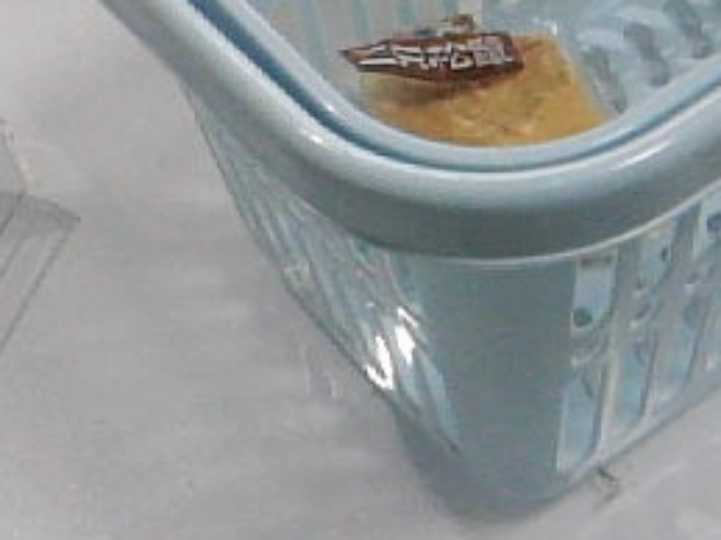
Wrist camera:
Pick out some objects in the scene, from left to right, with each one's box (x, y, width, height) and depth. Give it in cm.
red and yellow package: [342, 17, 262, 131], 45.9 cm
brown snack package: [365, 33, 239, 115], 45.6 cm

